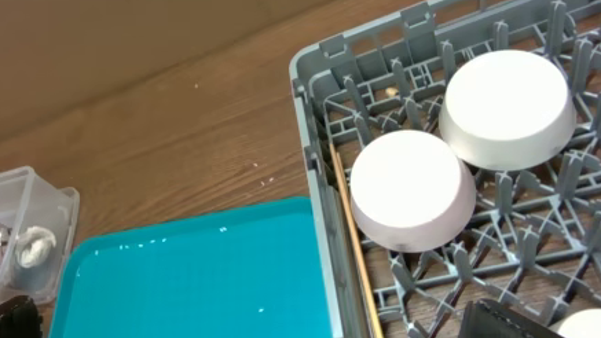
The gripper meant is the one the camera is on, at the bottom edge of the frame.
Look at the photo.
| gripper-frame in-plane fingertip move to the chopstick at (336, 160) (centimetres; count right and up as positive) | (10, -15) |
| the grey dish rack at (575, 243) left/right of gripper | right |
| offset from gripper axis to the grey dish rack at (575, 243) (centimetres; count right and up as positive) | (28, -16) |
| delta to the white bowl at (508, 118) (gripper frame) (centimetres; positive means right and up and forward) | (22, -6, 30) |
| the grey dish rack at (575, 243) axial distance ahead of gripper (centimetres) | 25 |
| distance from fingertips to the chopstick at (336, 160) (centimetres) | 44 |
